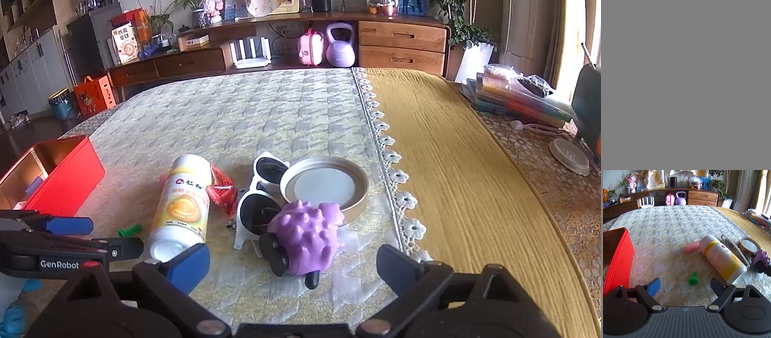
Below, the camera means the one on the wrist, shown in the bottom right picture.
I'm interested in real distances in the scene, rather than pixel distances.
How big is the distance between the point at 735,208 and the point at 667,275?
74.05 inches

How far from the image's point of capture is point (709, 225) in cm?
32.9

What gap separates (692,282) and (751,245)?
0.207 metres

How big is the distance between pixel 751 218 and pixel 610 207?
2002mm

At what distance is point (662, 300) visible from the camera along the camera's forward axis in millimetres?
138

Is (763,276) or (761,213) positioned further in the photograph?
(761,213)

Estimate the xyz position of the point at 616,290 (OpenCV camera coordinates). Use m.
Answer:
(-0.071, 0.036, 0.073)

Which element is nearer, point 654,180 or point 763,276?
point 763,276

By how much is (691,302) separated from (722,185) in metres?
1.846

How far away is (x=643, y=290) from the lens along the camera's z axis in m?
0.082

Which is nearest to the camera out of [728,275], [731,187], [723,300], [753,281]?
[723,300]

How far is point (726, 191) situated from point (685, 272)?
1.789 metres

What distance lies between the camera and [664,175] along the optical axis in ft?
3.889

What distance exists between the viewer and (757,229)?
1.254ft

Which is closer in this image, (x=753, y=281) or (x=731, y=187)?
(x=753, y=281)

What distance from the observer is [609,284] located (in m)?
0.088

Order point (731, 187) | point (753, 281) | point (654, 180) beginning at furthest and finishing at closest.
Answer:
1. point (731, 187)
2. point (654, 180)
3. point (753, 281)

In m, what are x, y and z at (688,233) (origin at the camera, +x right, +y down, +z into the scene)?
(0.006, -0.061, 0.282)

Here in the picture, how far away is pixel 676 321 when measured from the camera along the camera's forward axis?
4.6 cm

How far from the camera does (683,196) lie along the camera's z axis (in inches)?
54.26

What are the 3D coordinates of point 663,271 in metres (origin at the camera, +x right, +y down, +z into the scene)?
(-0.044, 0.034, 0.178)

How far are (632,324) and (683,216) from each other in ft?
1.286

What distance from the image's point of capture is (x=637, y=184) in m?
1.273
